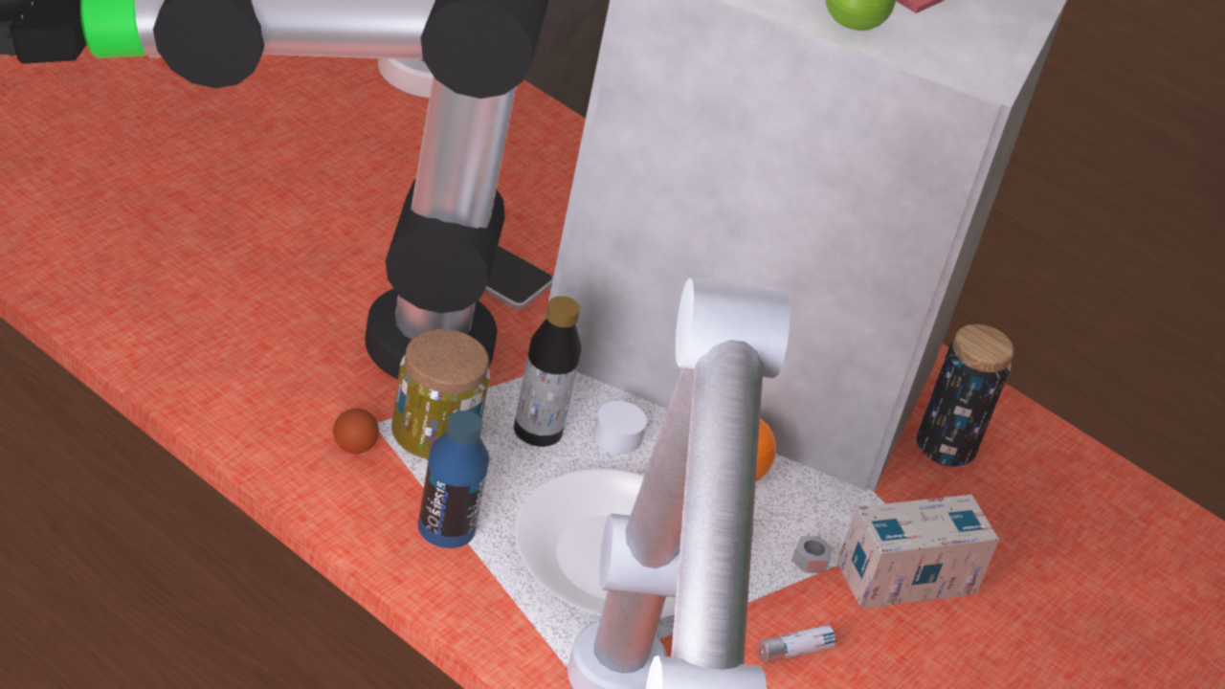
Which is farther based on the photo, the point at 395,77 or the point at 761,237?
the point at 395,77

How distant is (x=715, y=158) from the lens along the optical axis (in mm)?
1917

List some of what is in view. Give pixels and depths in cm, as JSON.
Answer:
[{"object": "nut", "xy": [810, 560], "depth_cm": 195.2}, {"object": "bottle", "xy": [549, 375], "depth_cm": 197.2}]

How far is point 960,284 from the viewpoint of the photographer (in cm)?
210.5

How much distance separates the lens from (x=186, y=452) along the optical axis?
1.956 meters

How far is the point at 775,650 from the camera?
185.7cm

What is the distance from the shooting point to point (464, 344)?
1967 mm

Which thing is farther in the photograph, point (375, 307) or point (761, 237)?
point (375, 307)

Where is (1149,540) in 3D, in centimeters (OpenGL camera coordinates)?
(53.2, -19.4, -208.5)

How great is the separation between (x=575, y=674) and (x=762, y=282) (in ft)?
1.383

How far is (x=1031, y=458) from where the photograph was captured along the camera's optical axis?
2148mm

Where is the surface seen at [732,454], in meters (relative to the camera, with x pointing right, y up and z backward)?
(0.081, -0.074, -1.412)

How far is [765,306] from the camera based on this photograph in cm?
145.5

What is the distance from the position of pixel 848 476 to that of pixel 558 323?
0.340 meters

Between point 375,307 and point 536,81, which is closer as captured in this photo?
point 375,307

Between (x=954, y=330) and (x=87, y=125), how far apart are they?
1.969 metres

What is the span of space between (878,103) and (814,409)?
0.346 m

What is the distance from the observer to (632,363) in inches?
82.29
